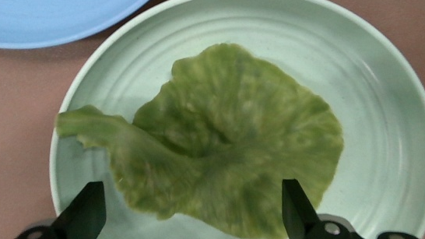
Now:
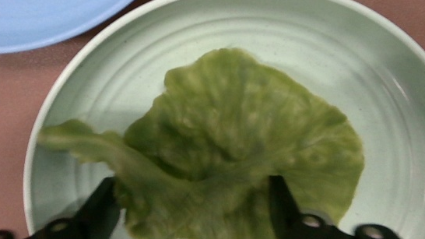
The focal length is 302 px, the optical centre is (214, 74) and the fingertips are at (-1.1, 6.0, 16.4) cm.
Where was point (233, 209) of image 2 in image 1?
[229, 186]
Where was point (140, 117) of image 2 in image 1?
[149, 101]
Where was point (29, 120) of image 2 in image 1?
[50, 109]
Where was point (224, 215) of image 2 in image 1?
[222, 191]
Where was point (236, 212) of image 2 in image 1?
[232, 189]
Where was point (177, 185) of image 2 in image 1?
[179, 160]
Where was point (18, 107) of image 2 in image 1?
[40, 97]
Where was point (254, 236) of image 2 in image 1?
[249, 211]
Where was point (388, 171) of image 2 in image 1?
[367, 152]
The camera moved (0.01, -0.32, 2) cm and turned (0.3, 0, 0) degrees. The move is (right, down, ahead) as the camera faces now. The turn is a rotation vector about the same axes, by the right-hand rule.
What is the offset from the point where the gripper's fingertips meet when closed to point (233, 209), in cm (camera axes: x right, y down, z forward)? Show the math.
Same point in image 1: (229, 186)
Lens distortion: small
With the camera's turn undone = (229, 186) rotated by (-0.3, 0, 0) degrees = (229, 188)
Disparity in y = 188 - 209 = -21 px
Pixels from centre = 188 - 74 = 114 px
Depth = (focal length × move down - pixels from centre × move ahead) / disparity = (302 × (-0.32) - 114 × 2) / (-21) = (-96.64 - 228) / (-21) = -324.64 / (-21) = 15.5 cm
Right of the camera = (x - centre x) × depth / focal length = (233 - 214) × 15.5 / 302 = 1.0 cm
Down from the camera = (y - centre y) × depth / focal length = (209 - 74) × 15.5 / 302 = 6.9 cm
From the fingertips = (right, down, depth) - fingertips = (1.0, 6.9, 15.5) - (-1.1, 6.0, 16.4) = (2.1, 0.9, -0.9) cm
Would closing now pinch that exact spot? maybe
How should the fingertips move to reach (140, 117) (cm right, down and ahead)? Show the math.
Same point in image 1: (149, 101)
Lens distortion: small, but there's too little parallax to triangulate reliably
Depth by eye ≈ 14.6 cm
Right of the camera = (x - centre x) × depth / focal length = (140 - 214) × 14.6 / 302 = -3.6 cm
Down from the camera = (y - centre y) × depth / focal length = (117 - 74) × 14.6 / 302 = 2.1 cm
From the fingertips = (right, down, depth) - fingertips = (-3.6, 2.1, 14.6) - (-1.1, 6.0, 16.4) = (-2.5, -3.9, -1.8) cm
Would closing now pinch that exact spot? no
